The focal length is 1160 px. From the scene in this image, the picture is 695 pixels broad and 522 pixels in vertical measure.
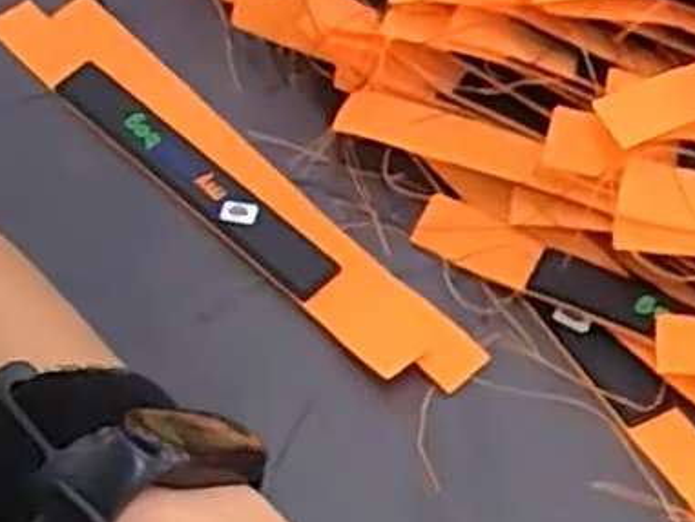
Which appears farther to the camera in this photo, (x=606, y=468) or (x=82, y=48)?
(x=82, y=48)

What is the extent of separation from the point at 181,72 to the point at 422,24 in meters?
0.108

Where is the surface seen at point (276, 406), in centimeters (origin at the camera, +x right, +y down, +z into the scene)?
(-2.2, 4.5, 35.9)

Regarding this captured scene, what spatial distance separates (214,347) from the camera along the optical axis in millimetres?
368

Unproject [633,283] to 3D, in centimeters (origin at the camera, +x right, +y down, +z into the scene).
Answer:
(9.3, 0.7, 38.0)

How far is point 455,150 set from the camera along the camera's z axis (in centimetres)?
40.2

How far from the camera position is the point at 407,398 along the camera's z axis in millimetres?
365

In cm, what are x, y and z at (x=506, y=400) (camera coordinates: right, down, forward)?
(5.0, 4.4, 36.9)

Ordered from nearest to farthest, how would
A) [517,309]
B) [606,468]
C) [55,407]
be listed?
[55,407] → [606,468] → [517,309]

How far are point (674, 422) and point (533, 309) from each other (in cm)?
5.8

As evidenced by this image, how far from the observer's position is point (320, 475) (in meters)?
0.350

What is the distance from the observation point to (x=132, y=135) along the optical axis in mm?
423

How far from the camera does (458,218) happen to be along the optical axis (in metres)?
0.403

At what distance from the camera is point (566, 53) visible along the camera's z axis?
391mm

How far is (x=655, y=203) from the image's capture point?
14.73 inches

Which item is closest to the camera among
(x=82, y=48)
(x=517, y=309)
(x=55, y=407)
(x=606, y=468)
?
(x=55, y=407)

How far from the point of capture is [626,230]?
0.371 meters

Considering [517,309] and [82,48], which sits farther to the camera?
[82,48]

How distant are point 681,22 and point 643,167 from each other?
5.1 cm

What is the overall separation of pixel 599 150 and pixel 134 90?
174mm

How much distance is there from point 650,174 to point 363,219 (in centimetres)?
9.9

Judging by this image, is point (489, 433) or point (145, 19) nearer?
point (489, 433)
